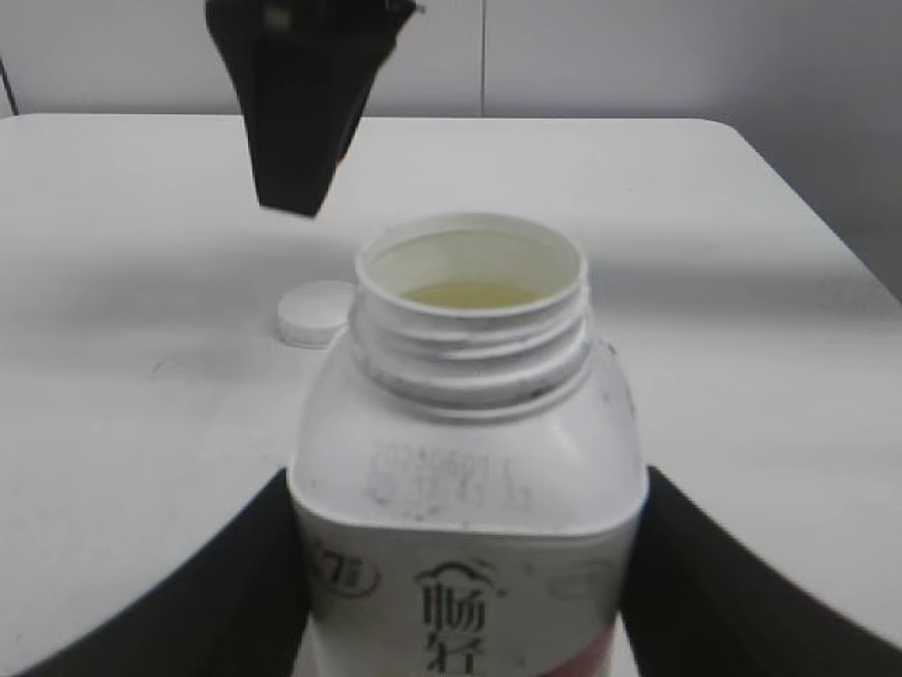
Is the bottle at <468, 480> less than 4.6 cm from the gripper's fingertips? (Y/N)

Y

